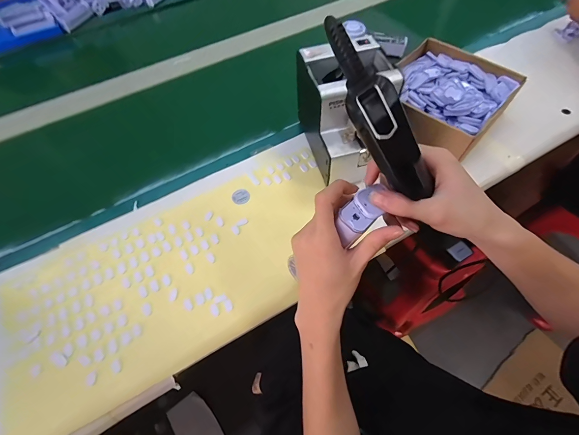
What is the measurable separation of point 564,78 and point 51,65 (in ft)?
4.466

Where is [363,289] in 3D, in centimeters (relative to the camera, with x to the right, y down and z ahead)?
(25.9, 25.0, 101.0)

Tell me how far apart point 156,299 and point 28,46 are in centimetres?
92.8

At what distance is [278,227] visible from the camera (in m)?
0.462

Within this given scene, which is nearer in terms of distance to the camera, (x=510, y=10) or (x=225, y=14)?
(x=225, y=14)

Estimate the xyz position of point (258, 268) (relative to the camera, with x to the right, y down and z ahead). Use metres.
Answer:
(-0.046, 0.076, 0.428)

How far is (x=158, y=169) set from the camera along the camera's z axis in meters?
0.756

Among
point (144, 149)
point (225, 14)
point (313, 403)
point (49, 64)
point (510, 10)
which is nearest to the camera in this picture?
point (313, 403)

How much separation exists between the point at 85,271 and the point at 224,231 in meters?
0.212

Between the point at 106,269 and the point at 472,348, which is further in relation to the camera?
the point at 472,348

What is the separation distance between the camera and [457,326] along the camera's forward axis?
3.718ft

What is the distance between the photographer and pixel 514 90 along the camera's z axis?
20.45 inches

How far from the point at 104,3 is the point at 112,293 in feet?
3.077

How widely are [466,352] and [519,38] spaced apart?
1.044 metres

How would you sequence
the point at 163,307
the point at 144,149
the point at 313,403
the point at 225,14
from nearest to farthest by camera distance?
the point at 313,403
the point at 163,307
the point at 144,149
the point at 225,14

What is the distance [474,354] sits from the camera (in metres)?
1.098

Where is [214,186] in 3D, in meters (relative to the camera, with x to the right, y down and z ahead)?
(-0.130, -0.054, 0.498)

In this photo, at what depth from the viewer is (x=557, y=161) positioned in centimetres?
68.8

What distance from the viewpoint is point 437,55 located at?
578 millimetres

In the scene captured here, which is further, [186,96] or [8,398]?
[186,96]

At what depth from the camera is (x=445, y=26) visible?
1568 millimetres

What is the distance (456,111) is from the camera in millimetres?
523

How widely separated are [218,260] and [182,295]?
6.9 cm
